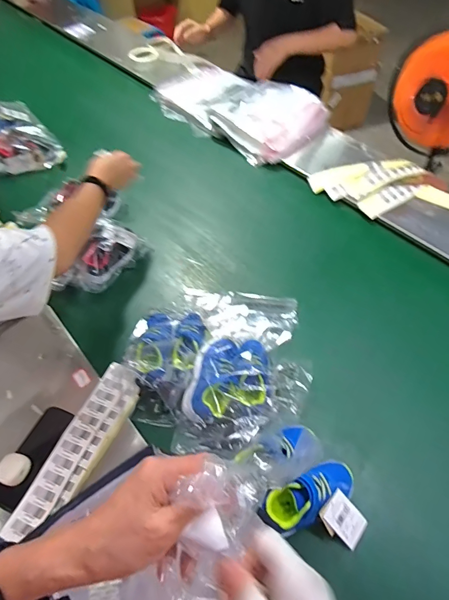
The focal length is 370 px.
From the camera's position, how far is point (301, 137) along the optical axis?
1.111 m

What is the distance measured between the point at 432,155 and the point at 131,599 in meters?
1.384

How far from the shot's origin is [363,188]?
99.5cm

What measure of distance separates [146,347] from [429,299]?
636 millimetres

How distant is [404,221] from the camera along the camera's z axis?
940 mm

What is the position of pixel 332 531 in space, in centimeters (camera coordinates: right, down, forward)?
(16.2, 34.7, 56.1)

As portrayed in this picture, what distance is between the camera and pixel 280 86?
1174 mm

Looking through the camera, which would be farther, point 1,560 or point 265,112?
point 265,112

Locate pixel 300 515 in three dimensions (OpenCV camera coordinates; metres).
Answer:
(0.111, 0.314, 0.545)

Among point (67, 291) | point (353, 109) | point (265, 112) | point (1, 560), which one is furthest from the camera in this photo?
point (353, 109)

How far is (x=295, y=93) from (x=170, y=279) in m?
0.734

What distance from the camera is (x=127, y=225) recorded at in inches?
36.46

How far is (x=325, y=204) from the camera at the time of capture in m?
0.998

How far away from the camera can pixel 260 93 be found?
1.161 metres

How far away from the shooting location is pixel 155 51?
138.6 cm

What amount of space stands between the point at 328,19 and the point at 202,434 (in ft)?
4.380

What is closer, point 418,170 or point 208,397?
point 208,397

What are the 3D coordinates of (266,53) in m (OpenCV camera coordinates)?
(0.135, -0.795, 1.212)

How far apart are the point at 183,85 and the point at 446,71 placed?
2.689 feet

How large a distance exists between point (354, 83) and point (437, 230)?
1448mm

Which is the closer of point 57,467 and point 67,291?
point 57,467

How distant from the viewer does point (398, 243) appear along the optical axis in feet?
3.013

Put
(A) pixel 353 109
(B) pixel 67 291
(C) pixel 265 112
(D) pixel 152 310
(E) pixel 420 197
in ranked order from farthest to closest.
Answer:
1. (A) pixel 353 109
2. (C) pixel 265 112
3. (E) pixel 420 197
4. (B) pixel 67 291
5. (D) pixel 152 310
